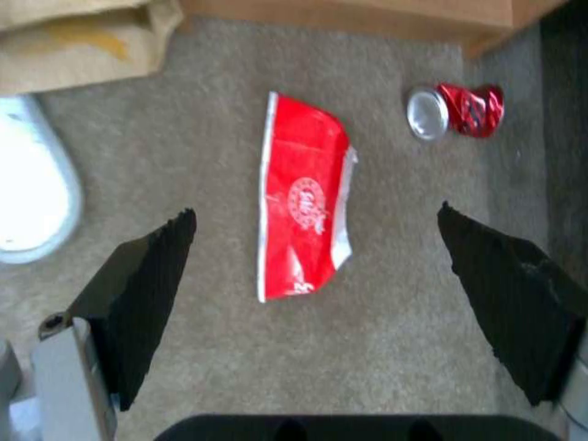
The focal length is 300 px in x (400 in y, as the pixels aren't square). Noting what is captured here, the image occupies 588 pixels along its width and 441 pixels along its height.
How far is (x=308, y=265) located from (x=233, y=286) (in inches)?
3.26

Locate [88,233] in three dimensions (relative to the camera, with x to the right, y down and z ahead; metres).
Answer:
(-0.194, 0.009, 0.279)

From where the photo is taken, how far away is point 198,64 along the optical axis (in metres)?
0.31

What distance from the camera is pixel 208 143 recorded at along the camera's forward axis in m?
0.31

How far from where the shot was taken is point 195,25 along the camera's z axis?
309mm

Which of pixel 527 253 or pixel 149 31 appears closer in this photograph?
pixel 527 253

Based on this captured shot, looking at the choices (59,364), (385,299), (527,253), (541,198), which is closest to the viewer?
(59,364)

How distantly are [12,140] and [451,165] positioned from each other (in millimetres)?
479

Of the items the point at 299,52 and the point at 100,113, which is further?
the point at 299,52

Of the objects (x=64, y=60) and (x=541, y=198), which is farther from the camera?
(x=541, y=198)

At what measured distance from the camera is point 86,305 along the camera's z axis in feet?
0.23

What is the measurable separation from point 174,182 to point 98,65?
0.328 ft

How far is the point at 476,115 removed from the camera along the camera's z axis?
38.3 centimetres

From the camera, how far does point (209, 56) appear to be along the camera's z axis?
0.31m

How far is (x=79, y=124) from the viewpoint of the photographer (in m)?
0.28

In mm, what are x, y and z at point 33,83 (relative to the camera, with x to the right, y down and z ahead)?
(-219, -87, 250)

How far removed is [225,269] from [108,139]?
0.15 m

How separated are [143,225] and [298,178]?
0.16 meters

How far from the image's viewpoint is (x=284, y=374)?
341mm

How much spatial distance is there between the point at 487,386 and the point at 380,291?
219 mm

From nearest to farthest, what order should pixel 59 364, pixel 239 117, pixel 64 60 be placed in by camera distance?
pixel 59 364 → pixel 64 60 → pixel 239 117

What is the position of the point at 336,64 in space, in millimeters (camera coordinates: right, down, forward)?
(50, -140, 357)

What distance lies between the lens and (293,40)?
0.34 metres
